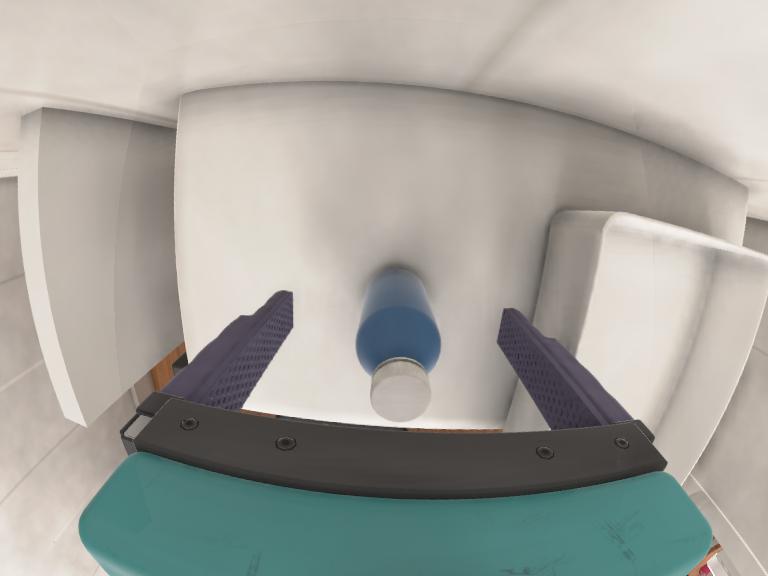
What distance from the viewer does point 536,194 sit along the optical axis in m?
0.23

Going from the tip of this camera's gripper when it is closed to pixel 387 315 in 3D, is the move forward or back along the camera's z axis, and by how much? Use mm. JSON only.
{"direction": "back", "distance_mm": 46}

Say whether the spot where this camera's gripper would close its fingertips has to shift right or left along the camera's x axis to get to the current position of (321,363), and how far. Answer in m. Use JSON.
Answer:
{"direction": "left", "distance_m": 0.059}

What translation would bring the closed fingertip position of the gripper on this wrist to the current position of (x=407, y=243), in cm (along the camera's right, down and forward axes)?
(0.8, -5.0, 3.3)

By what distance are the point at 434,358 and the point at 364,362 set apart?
0.03m

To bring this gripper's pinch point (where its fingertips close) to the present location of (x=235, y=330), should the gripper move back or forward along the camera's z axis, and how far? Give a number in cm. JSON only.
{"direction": "back", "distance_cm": 6.6}

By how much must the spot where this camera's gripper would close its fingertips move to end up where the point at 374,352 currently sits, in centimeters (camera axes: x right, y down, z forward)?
(-1.3, 1.0, -5.5)

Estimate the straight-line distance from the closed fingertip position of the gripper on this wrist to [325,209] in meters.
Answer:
0.09

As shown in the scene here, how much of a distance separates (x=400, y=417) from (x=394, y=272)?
11.9cm

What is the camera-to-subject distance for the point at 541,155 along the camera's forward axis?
0.720 ft

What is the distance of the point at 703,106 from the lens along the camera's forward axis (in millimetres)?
109

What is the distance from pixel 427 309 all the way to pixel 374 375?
0.187 feet

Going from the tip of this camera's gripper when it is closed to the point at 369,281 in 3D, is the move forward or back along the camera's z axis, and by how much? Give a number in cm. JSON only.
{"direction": "forward", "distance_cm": 4.2}

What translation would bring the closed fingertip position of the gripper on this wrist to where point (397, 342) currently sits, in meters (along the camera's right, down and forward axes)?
(-0.003, 0.005, -0.058)

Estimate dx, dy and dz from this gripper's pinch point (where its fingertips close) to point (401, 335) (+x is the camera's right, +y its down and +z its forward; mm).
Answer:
(-1, 3, -56)

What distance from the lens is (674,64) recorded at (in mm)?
86

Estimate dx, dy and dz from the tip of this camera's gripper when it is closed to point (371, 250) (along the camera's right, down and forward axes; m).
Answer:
(-0.017, -0.045, 0.035)

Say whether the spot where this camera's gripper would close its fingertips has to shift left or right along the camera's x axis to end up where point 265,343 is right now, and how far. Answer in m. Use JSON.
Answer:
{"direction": "left", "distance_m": 0.064}

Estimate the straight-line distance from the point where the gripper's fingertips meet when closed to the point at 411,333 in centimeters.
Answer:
5.4

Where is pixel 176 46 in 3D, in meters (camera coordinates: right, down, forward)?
(-0.108, -0.125, 0.124)
